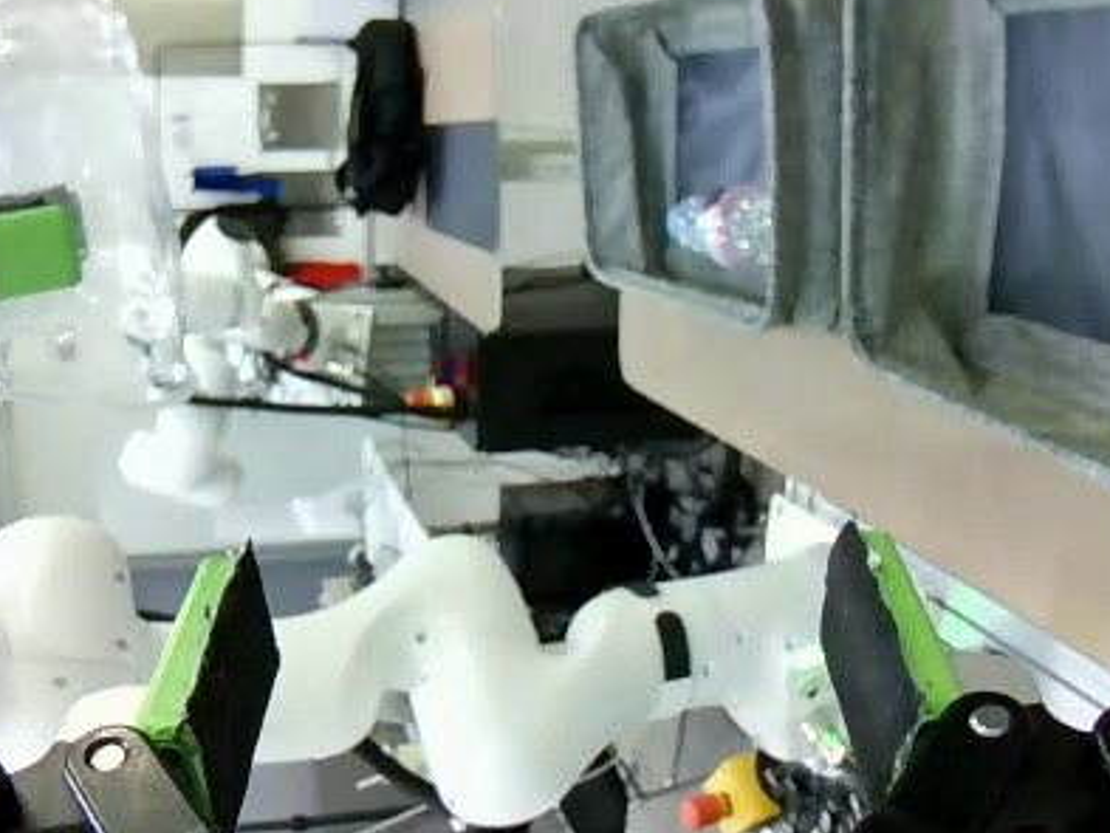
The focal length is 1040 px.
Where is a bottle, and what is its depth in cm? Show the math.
Position in the image: (727, 227)
Opposite edges: (720, 193), (720, 266)
Span in pixels = 266 - 193 = 73 px
Actual span ~ 5.0 cm
Distance = focal length * actual span / span in pixels = 1040 * 5.0 / 73 = 71.2 cm
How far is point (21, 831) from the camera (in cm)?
9.2
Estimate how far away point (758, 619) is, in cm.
79.7
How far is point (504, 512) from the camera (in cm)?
304.6
